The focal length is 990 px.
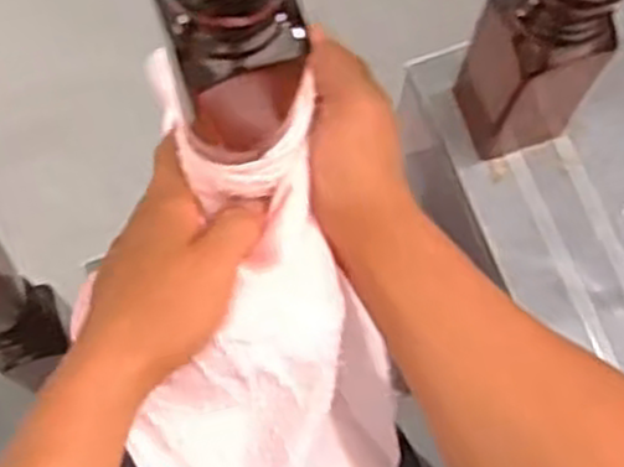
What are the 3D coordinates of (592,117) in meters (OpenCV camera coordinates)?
(0.174, -0.072, 0.638)

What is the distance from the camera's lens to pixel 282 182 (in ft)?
1.62

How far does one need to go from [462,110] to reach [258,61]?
0.800 feet

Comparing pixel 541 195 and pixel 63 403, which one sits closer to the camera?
pixel 63 403

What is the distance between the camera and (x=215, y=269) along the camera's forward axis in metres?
0.47

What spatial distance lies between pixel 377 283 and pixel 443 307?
4.0cm

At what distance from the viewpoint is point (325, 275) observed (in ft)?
1.68

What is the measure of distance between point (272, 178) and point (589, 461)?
0.651ft

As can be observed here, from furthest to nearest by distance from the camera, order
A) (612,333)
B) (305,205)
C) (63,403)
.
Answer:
(612,333), (305,205), (63,403)

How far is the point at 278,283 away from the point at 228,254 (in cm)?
3.6

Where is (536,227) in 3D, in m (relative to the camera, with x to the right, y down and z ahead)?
(0.135, -0.003, 0.614)

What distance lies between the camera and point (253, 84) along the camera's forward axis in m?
0.51

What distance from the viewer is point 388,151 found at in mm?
493

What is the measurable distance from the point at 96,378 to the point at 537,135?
32.4 centimetres

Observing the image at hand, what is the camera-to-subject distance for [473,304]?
467mm

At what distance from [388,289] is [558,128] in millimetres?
203

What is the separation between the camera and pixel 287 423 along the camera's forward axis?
50.9cm

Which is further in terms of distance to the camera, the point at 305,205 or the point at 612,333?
the point at 612,333

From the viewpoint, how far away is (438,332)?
0.47 metres

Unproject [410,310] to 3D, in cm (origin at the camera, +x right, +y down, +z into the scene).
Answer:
(4.7, 3.7, 48.1)

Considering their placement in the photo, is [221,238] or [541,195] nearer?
[221,238]

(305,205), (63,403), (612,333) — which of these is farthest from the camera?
(612,333)

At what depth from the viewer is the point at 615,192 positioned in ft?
2.04
